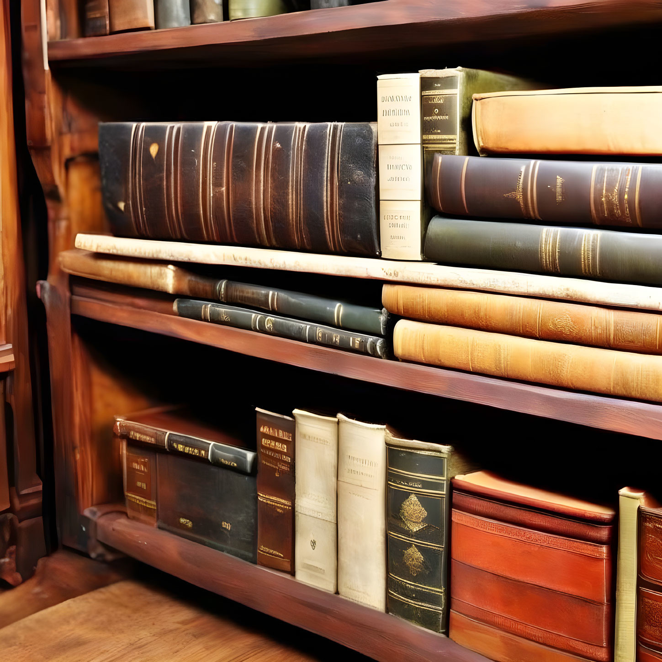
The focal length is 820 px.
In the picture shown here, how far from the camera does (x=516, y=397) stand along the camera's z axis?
0.94 m

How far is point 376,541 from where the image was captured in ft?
3.74

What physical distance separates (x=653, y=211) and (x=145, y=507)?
39.8 inches

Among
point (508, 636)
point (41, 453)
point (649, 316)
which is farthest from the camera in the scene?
point (41, 453)

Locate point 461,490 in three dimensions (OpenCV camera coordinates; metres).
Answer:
(0.16, 0.20, 1.04)

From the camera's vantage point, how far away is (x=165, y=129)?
4.20ft

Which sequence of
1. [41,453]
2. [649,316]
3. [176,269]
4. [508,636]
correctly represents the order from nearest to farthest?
1. [649,316]
2. [508,636]
3. [176,269]
4. [41,453]

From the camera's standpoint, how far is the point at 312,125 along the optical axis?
1123 mm

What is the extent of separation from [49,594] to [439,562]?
2.60ft

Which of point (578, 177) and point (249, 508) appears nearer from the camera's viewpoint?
point (578, 177)

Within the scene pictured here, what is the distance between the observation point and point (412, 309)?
104cm

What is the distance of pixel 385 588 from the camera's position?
1.14 meters

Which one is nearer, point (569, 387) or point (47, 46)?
point (569, 387)

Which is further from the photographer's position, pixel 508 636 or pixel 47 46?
pixel 47 46

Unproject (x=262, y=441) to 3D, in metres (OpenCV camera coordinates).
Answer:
(-0.10, 0.17, 1.26)

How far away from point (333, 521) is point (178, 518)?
0.35 m

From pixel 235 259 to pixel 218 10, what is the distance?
37 centimetres

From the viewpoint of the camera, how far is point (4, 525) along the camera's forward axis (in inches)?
60.4

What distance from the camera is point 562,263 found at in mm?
913

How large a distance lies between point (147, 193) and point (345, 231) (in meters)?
0.39

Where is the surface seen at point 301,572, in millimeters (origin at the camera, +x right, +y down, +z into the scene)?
(-45, 364, 1240)

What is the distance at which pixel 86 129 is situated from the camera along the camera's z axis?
1471 mm

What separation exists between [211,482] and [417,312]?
0.52m
